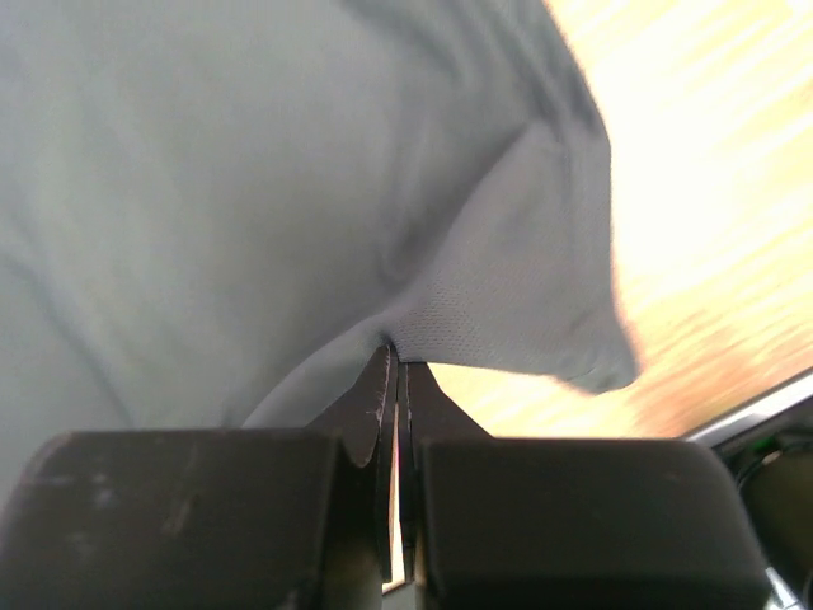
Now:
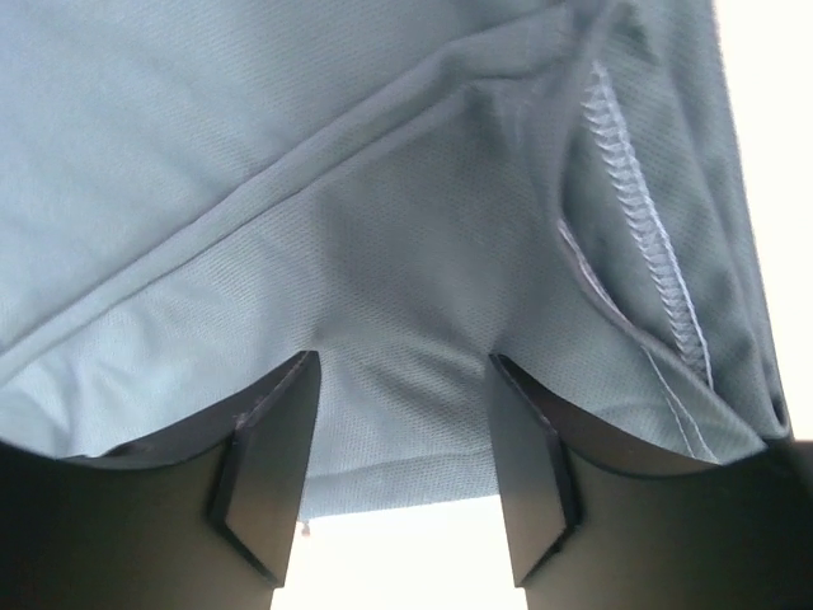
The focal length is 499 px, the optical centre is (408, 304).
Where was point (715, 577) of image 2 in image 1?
on the gripper
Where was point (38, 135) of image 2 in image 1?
[125, 155]
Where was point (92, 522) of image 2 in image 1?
on the gripper
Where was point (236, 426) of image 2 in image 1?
on the gripper
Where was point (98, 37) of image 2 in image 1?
[175, 83]
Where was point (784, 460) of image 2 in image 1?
on the gripper
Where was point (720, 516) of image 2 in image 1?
on the gripper
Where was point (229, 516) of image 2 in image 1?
on the gripper
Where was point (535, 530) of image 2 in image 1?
on the gripper
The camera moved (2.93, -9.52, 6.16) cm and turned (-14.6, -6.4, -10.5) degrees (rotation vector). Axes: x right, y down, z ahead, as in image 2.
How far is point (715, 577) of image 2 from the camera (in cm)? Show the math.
Same point in image 1: it moves with the camera, so can't triangulate
Depth by eye ≈ 4.4 cm
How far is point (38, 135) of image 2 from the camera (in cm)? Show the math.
Same point in image 1: (125, 155)
Lens distortion: small
With the camera's turn undone = (125, 155) rotated by (14.6, 6.4, 10.5) degrees = (209, -35)
Parallax in x = 209 - 38 = 171 px
Pixels from centre = 209 - 408 = -199 px
Depth = (focal length × move right - pixels from centre × move ahead) / parallax = (499 × 2.93 - (-199) × 6.16) / 171 = (1462.07 - (-1225.84)) / 171 = 2687.91 / 171 = 15.7 cm
